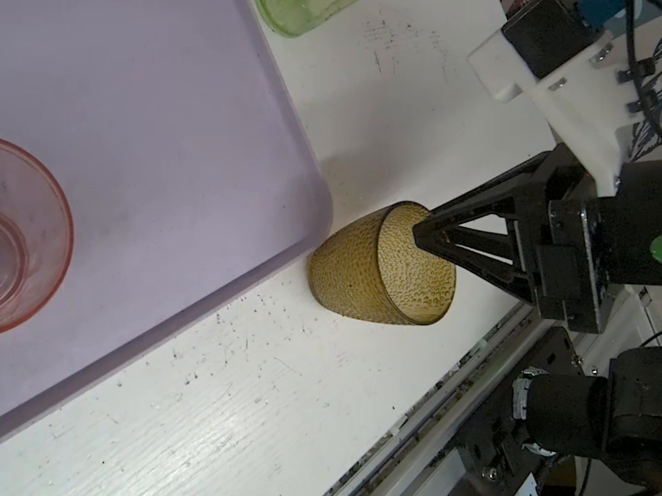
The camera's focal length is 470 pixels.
Operator: Estimate the camera's range to the spot at pixel 145,85. (in centimetres)
Robot: 28.6 cm
Operator: Estimate the camera's range to the spot at pixel 150,210. (in centimetres)
Robot: 27.6 cm
Operator: Estimate the camera's range to the spot at pixel 251,229. (in centimetres)
Robot: 32.5 cm
Operator: Estimate the camera's range to the spot at pixel 185,369. (in centimetres)
Robot: 28.0 cm
